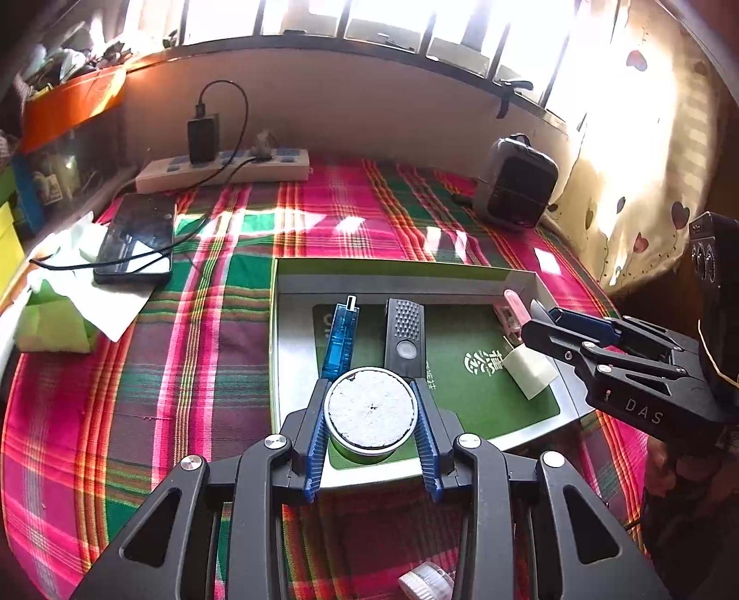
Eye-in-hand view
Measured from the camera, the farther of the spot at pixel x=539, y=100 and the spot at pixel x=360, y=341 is the spot at pixel x=539, y=100.
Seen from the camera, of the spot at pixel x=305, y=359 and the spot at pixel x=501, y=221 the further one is the spot at pixel x=501, y=221.
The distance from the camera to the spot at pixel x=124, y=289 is 6 inches.
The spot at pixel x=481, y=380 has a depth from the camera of 8 inches.
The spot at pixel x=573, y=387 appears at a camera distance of 8 inches.
